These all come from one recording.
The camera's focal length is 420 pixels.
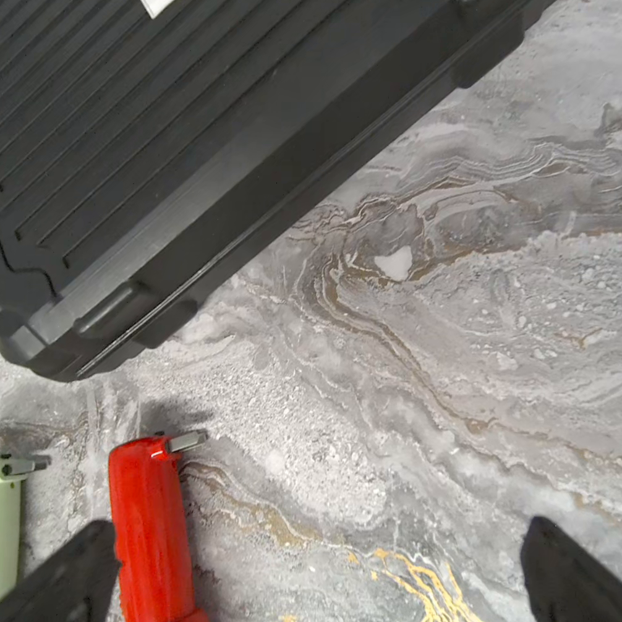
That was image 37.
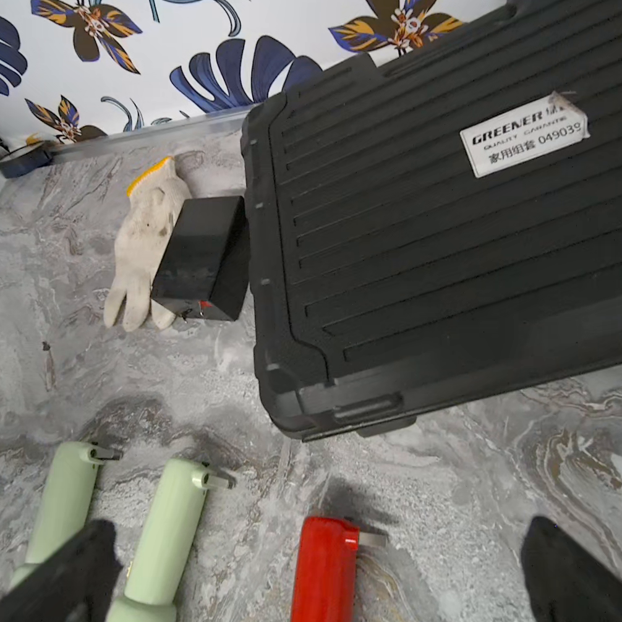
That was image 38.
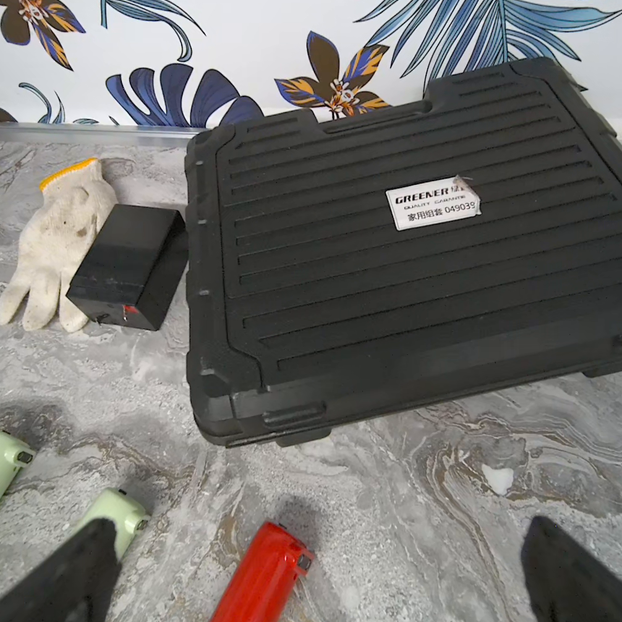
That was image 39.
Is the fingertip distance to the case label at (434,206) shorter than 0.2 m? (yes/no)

no

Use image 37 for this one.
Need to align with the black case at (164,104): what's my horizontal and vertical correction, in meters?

0.083 to the left, then 0.080 up

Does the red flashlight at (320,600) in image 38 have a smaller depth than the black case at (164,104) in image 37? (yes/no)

no

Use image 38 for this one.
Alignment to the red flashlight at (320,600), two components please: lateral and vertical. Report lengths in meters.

0.002 to the left, then 0.165 down

